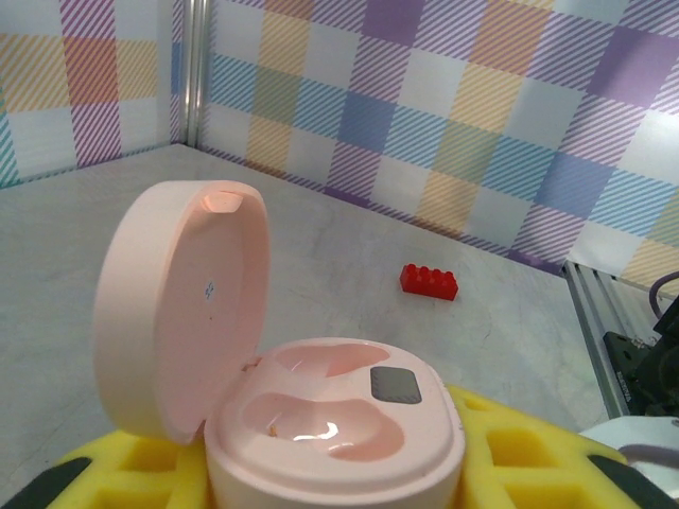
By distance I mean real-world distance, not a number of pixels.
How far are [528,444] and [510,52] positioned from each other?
68.0 cm

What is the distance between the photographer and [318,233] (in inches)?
22.82

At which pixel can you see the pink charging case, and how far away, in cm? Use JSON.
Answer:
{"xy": [318, 457], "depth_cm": 5.4}

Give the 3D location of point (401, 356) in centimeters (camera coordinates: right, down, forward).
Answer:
(1.4, 2.1, 8.7)

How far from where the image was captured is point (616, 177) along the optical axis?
63.0 centimetres

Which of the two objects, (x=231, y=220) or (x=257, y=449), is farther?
(x=231, y=220)

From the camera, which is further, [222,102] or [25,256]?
[222,102]

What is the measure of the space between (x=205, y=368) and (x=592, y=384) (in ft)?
1.530

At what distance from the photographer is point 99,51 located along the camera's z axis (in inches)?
23.21

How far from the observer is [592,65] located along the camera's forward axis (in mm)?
587

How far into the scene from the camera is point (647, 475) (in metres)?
0.209

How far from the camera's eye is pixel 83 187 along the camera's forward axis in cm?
54.6

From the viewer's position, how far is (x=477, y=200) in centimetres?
71.2

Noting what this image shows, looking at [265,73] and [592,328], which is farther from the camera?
[265,73]

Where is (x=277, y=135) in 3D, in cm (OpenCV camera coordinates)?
(-10.6, -22.9, 78.8)

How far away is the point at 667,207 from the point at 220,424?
77.3cm

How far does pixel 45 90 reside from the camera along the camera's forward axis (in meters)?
0.535

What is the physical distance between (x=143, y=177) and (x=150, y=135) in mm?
169

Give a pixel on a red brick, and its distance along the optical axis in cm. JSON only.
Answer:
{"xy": [429, 280], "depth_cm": 49.5}
